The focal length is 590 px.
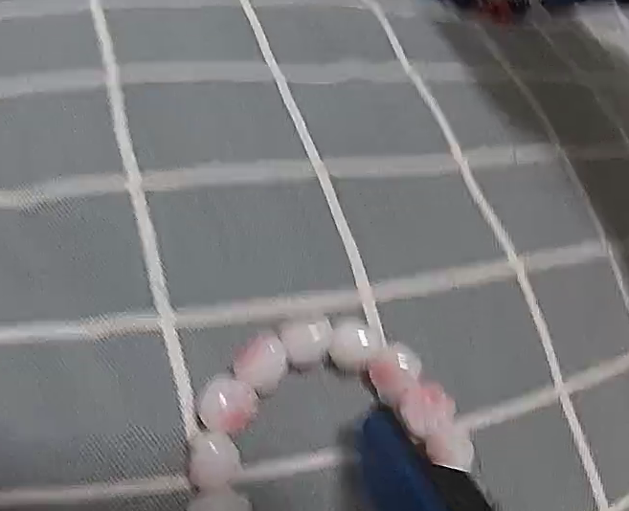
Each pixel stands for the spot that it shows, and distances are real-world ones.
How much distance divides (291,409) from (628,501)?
10.5cm

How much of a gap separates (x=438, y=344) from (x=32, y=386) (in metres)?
0.10

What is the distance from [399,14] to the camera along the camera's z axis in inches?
8.41

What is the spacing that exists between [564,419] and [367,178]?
8.7 cm

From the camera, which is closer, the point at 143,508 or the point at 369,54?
the point at 143,508

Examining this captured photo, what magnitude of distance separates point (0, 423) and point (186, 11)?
0.455 ft

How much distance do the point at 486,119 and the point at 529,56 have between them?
2.38 inches

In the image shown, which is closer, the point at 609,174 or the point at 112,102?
the point at 112,102

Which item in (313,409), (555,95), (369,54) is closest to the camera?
(313,409)

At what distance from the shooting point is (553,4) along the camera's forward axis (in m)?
0.26

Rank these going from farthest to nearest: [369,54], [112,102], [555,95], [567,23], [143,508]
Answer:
[567,23] → [555,95] → [369,54] → [112,102] → [143,508]

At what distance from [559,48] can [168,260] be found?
21.0 centimetres

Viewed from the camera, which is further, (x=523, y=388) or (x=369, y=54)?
(x=369, y=54)

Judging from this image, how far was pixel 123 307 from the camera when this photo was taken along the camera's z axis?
0.13 metres

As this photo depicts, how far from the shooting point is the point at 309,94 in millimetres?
173

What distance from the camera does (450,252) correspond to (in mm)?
161

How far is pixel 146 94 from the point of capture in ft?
0.51

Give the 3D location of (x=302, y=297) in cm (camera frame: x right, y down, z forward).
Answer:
(-0.3, 1.0, 14.1)

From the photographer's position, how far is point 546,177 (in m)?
0.19

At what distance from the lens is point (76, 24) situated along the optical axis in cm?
16.3

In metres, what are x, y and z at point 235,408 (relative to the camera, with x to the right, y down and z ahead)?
(-0.016, 0.032, 0.120)

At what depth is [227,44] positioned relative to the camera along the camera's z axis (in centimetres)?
17.4

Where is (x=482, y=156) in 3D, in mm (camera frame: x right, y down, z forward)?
(56, -31, 185)
